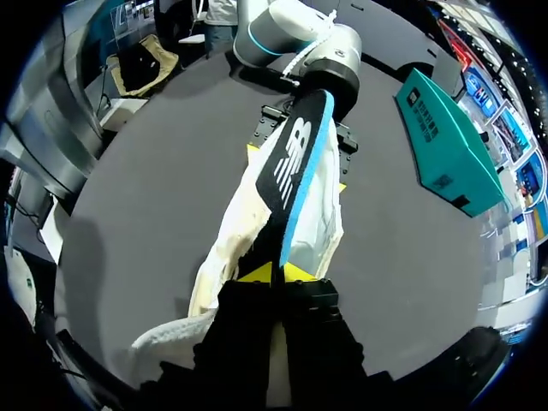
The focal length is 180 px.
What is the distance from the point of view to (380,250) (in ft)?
0.724

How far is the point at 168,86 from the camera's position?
1.018ft

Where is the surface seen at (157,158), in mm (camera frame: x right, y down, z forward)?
(-184, -58, 228)

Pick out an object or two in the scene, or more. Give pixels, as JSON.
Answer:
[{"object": "shoe", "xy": [235, 239]}, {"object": "insole", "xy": [295, 167]}]

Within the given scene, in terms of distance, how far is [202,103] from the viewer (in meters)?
0.292

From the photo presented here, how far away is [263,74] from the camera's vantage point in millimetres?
366

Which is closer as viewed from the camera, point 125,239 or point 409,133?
point 125,239

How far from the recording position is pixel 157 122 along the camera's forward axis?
25.9 centimetres

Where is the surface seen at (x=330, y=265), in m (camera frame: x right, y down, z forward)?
(0.063, 0.084, 0.204)

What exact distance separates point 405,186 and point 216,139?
34.2cm

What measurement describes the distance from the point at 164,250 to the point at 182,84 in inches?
14.24

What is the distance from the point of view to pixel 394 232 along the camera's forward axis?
0.236 m

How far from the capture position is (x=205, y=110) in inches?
11.16

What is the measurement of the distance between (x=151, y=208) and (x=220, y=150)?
128 mm

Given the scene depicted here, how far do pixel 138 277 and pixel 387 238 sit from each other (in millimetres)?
344

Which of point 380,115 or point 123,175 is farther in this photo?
point 380,115

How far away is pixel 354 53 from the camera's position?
216 millimetres

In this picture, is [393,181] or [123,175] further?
[393,181]
